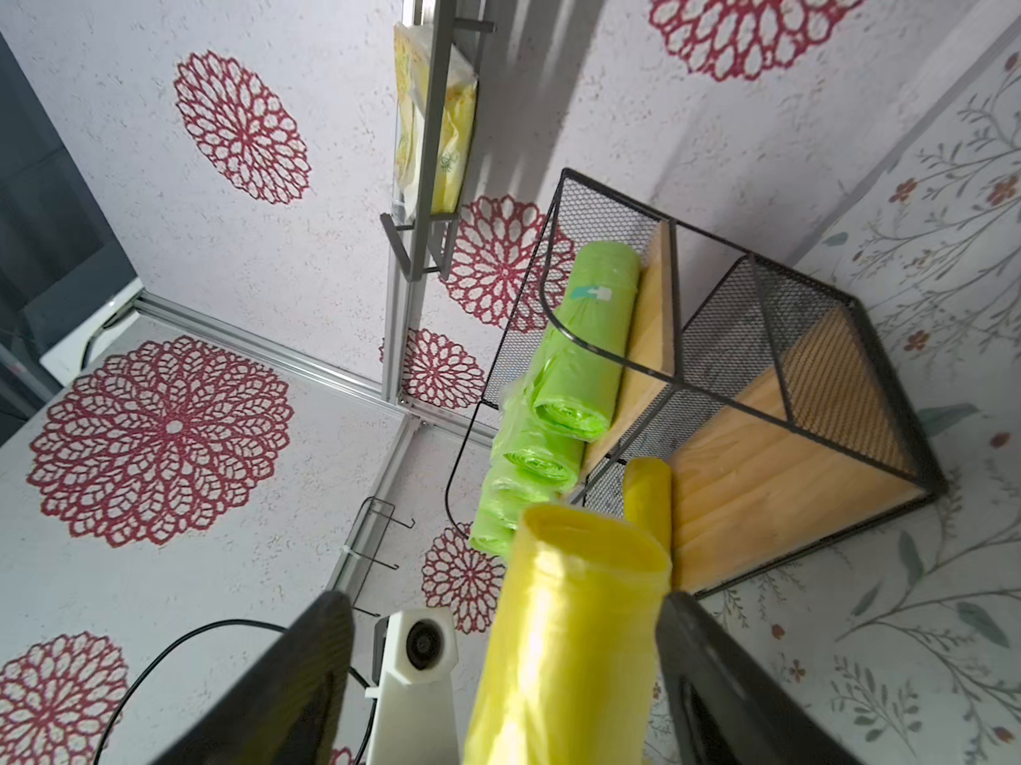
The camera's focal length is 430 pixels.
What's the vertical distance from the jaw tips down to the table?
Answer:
The drop is 9.2 inches.
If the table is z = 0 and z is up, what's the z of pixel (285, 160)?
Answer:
Its height is 23.1 inches.
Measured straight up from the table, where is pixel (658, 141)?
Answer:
Its height is 6.6 inches.
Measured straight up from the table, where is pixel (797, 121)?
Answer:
Its height is 2.4 inches.
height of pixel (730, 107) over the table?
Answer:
It's 4.8 inches up.
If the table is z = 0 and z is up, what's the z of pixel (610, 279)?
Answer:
Its height is 7.6 inches.
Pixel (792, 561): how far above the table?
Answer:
Its height is 0.0 inches.
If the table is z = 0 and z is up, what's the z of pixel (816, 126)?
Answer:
Its height is 1.8 inches.
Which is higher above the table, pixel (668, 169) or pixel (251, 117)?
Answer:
It's pixel (251, 117).
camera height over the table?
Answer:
It's 10.1 inches up.
